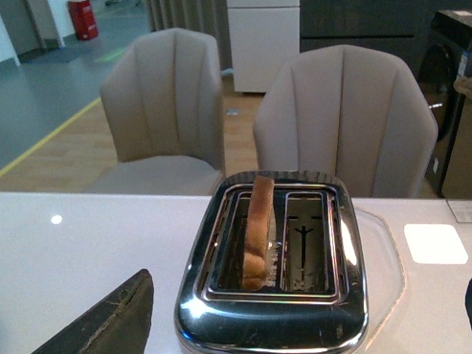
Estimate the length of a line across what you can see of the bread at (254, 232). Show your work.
True span ≈ 2.1 cm
Edge pixels: (245, 231), (270, 234)
Span in pixels = √((270 - 245)² + (234 - 231)²) = 25 px
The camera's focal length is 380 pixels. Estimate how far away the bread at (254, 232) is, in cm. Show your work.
Depth = focal length × true span / span in pixels = 380 × 2.1 / 25 = 31.9 cm
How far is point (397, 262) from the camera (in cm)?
59.6
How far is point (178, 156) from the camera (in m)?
1.508
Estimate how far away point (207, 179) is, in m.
1.363
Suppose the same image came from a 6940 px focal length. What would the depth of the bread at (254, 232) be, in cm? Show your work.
Depth = focal length × true span / span in pixels = 6940 × 2.1 / 25 = 583.0 cm
